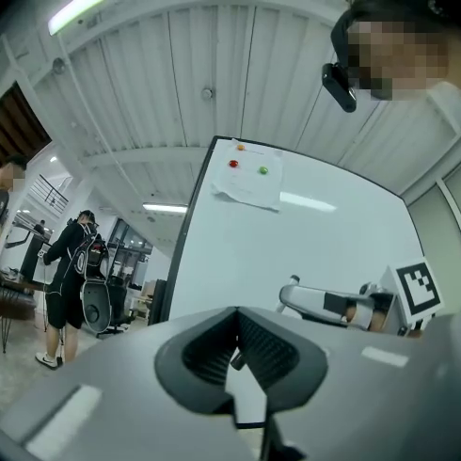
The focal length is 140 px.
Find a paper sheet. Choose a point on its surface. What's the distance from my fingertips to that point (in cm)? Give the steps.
Where the fingertips would meet: pixel (248, 305), depth ≈ 11.0 cm
Paper sheet: pixel (248, 178), depth ≈ 40.8 cm
Ahead = object depth − fingertip depth = 40.8 − 11.0 = 29.8 cm
Right of the fingertips ≈ 2.3 cm
Down from the fingertips ≈ -24.1 cm
Distance = √(ahead² + right² + down²) = √(29.8² + 2.3² + (-24.1)²) = 38.4 cm
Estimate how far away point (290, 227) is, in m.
0.359
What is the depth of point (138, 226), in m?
3.007
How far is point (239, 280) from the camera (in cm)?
29.6
